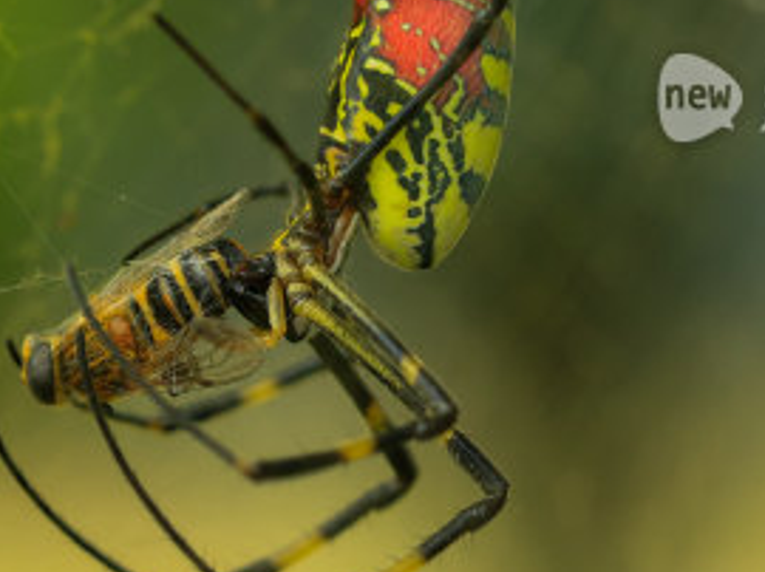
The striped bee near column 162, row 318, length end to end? 1.5 cm.
